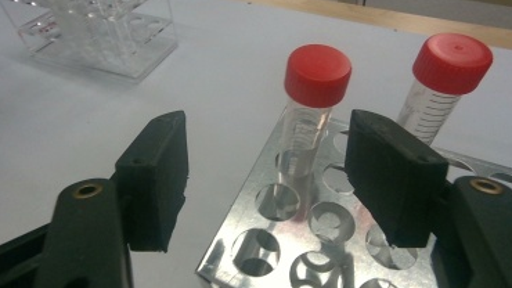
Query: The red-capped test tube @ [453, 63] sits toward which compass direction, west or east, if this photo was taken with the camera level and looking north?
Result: east
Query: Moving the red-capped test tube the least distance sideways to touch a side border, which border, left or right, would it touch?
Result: right
